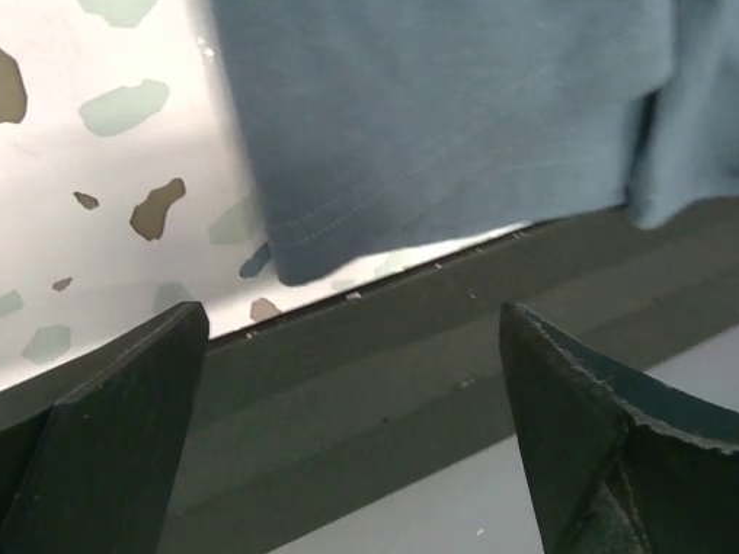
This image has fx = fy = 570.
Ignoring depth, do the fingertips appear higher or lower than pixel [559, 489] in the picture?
higher
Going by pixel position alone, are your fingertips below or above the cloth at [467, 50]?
below
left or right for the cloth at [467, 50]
right
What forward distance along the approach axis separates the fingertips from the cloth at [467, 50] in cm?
7 cm
